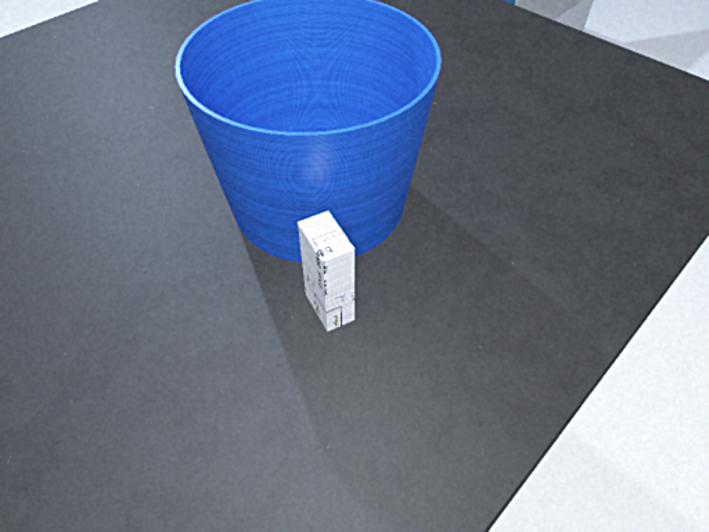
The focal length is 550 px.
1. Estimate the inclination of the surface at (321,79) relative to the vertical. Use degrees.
7°.
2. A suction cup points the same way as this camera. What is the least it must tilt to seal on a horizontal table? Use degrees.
39°.
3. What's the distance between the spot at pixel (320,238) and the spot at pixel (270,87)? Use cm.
20 cm.
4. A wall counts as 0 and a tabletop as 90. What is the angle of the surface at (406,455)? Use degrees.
90°.
